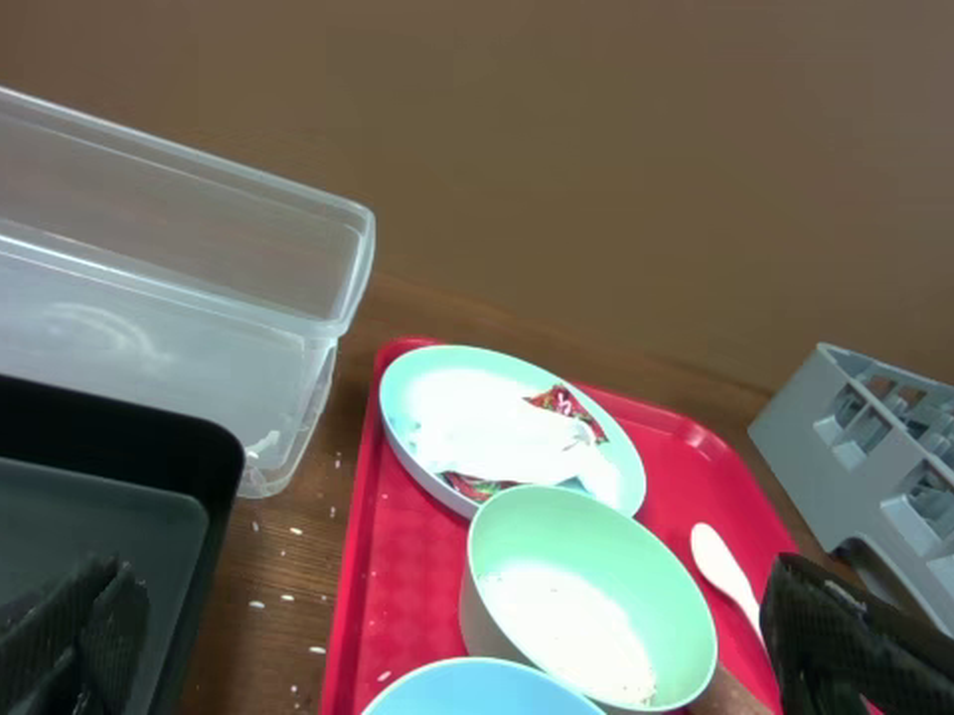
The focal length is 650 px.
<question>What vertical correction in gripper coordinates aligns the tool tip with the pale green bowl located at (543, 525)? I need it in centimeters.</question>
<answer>down: 15.1cm</answer>
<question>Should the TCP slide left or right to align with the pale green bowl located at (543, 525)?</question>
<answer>right</answer>
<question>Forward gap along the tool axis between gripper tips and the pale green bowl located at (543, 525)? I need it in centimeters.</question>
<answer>approx. 19.0cm</answer>
